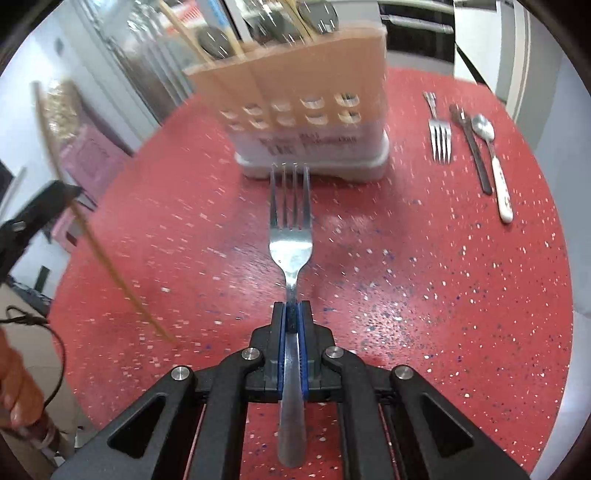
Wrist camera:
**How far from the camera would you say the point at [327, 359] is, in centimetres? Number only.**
7.5

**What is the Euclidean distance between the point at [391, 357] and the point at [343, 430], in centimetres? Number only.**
9.3

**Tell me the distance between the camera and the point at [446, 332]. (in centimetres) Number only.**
11.9

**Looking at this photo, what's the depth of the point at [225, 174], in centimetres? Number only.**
25.1

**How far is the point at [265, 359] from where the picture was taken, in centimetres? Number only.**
7.9

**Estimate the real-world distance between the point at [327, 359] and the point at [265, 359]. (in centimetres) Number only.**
2.3

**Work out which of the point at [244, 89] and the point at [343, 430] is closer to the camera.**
point at [343, 430]

